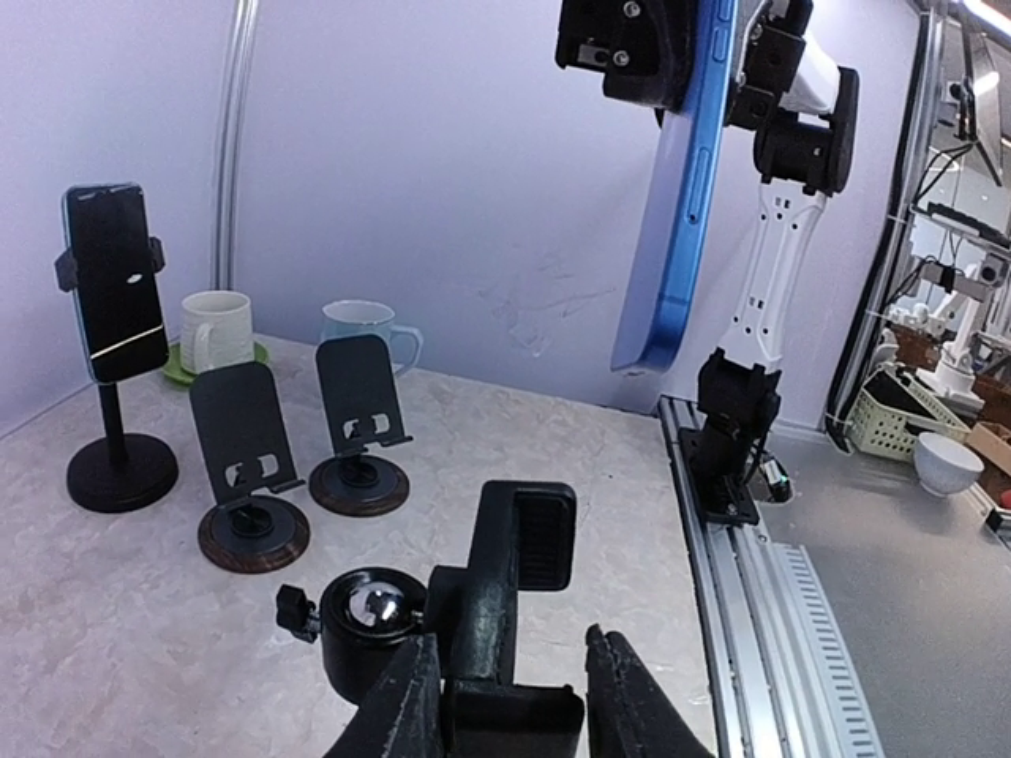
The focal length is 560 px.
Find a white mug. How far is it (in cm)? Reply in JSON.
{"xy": [215, 340], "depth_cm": 60.1}
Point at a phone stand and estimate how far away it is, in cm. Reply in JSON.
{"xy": [353, 482], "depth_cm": 49.0}
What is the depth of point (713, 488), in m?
0.575
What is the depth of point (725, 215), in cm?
72.0
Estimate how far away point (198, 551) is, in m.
0.377
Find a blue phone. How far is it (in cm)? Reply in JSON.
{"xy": [672, 237], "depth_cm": 11.7}
